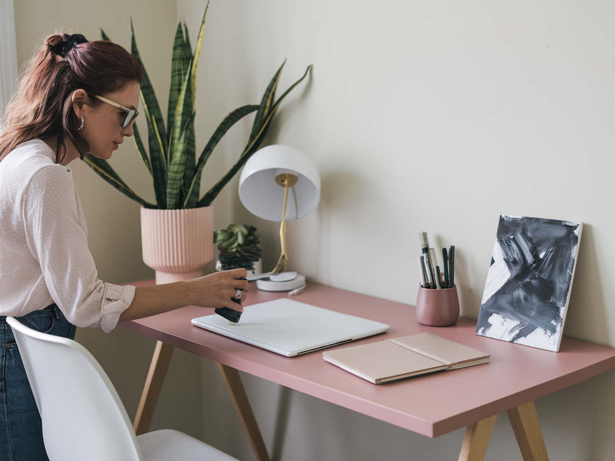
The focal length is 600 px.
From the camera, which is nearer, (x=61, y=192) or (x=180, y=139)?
(x=61, y=192)

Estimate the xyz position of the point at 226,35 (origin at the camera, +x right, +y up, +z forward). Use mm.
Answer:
(-284, 679, 2064)

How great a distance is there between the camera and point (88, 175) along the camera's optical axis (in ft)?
6.59

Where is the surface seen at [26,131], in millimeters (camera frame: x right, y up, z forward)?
(-599, 212, 1241)

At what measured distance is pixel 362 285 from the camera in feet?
5.71

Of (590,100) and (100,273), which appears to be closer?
(590,100)

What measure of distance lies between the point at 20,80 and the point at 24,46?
12cm

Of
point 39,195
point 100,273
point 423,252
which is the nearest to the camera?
point 39,195

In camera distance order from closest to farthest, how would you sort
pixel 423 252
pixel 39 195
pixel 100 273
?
pixel 39 195 < pixel 423 252 < pixel 100 273

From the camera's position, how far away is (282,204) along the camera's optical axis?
182 cm

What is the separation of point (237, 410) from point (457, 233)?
3.13ft

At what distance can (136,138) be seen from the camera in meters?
1.84

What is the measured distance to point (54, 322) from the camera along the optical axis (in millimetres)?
1288

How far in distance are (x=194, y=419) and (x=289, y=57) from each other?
4.74ft

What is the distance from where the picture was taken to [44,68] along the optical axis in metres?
1.27

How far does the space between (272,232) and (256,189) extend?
25 cm

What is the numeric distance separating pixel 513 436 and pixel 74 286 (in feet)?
3.48

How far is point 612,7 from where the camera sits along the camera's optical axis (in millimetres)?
1202

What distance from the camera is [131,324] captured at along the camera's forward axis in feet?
4.91

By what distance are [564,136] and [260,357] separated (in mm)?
790

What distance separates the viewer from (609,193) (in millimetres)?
1243

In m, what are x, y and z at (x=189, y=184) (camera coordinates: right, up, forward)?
(-0.36, 0.14, 1.81)
